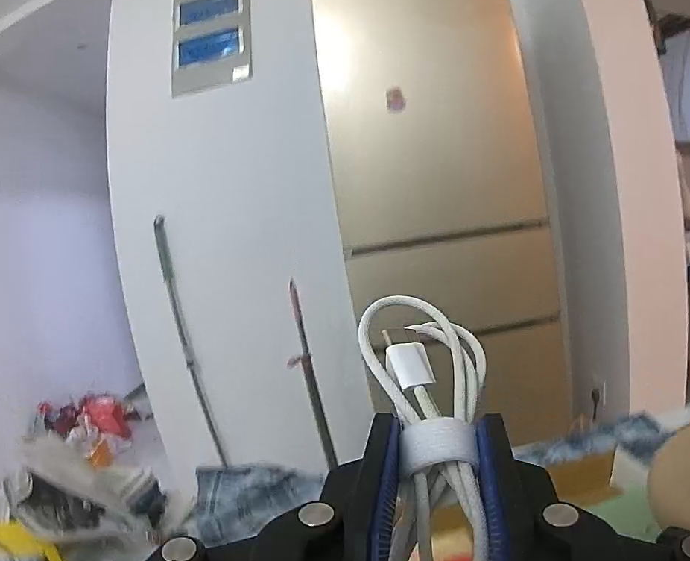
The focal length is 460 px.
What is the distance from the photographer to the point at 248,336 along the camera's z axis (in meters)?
1.67

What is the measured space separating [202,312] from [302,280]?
0.41 m

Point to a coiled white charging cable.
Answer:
(431, 395)

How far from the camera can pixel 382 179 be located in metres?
1.08

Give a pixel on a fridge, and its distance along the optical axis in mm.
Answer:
(439, 208), 1075 mm

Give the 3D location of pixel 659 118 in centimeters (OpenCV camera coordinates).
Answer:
(90.9, -51.3, 107.4)

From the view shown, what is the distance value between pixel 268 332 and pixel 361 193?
76.5cm

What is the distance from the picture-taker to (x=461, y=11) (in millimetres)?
1019

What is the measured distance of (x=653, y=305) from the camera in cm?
113.6

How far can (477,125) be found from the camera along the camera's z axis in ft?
3.44

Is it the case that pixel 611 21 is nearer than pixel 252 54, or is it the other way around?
pixel 611 21

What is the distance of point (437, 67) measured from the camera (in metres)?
1.04

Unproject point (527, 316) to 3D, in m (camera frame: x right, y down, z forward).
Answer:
(0.456, 0.090, 1.085)

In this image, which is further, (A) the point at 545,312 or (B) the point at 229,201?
(B) the point at 229,201

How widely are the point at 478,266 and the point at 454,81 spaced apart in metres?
0.47

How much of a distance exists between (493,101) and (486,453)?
3.653 ft

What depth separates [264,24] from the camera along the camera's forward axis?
5.067ft

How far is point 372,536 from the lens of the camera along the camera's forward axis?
7.5 cm

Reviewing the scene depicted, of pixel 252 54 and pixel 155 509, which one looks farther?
pixel 252 54
